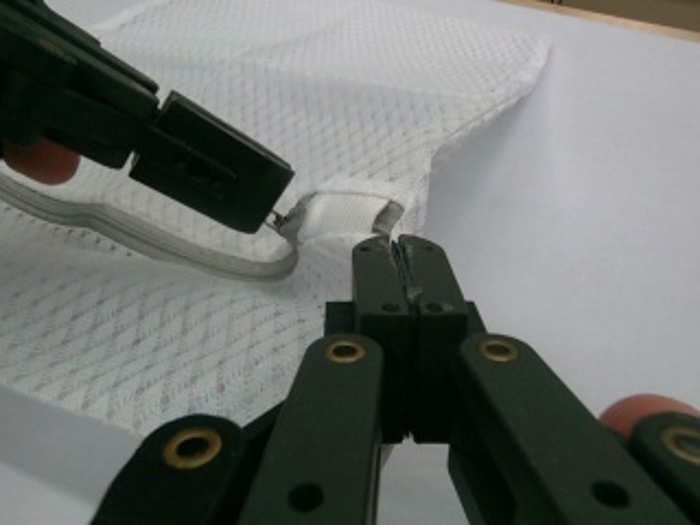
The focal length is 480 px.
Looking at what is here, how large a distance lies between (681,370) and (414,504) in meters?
0.101

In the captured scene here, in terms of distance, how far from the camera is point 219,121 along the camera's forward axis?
0.415ft

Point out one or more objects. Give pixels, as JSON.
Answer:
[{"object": "grey zipper band", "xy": [176, 250]}]

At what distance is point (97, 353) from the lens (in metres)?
0.154

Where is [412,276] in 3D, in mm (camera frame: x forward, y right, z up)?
(93, 12, -3)

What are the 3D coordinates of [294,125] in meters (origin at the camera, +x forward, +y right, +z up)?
(0.251, -0.029, 0.072)

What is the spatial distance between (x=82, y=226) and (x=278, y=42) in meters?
0.201

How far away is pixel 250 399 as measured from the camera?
13.2cm

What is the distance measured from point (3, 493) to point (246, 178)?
0.107m

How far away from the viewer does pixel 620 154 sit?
9.48 inches

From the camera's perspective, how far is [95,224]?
0.190m

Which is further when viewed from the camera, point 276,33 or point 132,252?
point 276,33

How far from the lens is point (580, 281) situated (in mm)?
181

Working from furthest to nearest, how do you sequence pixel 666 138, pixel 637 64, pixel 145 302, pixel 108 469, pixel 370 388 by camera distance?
pixel 637 64
pixel 666 138
pixel 145 302
pixel 108 469
pixel 370 388

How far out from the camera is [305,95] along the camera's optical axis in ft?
0.892

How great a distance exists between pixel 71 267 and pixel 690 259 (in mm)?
243

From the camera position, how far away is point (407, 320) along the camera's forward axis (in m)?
0.080

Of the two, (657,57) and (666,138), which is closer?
(666,138)
